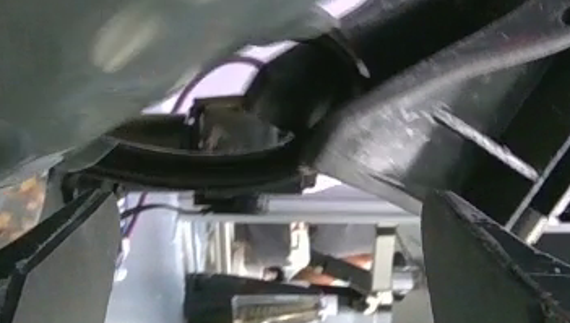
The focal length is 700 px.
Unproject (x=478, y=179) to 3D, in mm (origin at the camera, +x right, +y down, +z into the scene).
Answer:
(53, 5, 194)

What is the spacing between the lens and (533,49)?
17.0 centimetres

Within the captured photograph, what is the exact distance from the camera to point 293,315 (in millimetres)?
1039

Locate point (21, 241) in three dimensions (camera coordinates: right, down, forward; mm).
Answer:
(-42, 13, 112)

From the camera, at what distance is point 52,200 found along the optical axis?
0.380 meters

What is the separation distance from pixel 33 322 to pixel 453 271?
7.1cm

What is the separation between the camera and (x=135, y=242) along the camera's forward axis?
664 mm

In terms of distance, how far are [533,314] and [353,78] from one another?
8.2cm

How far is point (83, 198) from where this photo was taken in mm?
137

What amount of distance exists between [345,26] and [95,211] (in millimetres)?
75

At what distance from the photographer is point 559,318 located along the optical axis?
0.084 meters

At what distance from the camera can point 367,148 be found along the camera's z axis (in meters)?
0.157

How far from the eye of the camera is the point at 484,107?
182mm

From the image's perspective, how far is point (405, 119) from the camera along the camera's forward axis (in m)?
0.161

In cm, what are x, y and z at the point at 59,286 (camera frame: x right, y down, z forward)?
(-3.5, 1.9, 10.8)

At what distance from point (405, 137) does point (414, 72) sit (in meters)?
0.016
